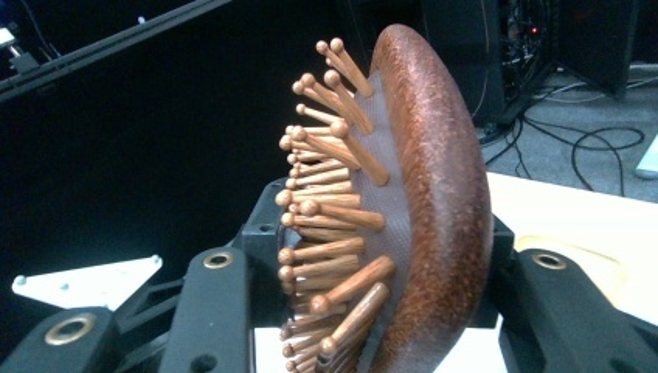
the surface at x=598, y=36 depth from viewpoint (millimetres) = 1387
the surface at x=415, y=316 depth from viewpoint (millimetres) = 60
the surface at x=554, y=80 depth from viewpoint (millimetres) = 1831
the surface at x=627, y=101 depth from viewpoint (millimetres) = 1481
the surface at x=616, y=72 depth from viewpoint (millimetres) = 1337
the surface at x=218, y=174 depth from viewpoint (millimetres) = 1205
